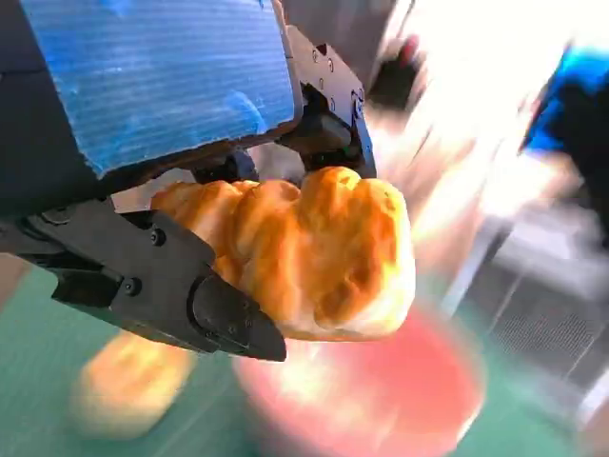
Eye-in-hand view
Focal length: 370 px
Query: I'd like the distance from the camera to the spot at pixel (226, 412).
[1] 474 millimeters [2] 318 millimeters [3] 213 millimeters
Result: [2] 318 millimeters
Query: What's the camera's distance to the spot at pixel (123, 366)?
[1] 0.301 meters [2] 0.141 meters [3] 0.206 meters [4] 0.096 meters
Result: [1] 0.301 meters
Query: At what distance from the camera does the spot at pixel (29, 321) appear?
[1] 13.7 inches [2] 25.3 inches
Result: [1] 13.7 inches
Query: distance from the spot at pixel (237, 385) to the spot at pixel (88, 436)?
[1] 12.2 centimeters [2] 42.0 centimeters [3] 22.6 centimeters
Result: [1] 12.2 centimeters
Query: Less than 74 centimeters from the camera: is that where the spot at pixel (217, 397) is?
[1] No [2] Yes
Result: [2] Yes
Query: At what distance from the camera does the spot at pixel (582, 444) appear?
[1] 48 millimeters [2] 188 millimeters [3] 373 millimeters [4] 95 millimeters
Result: [3] 373 millimeters
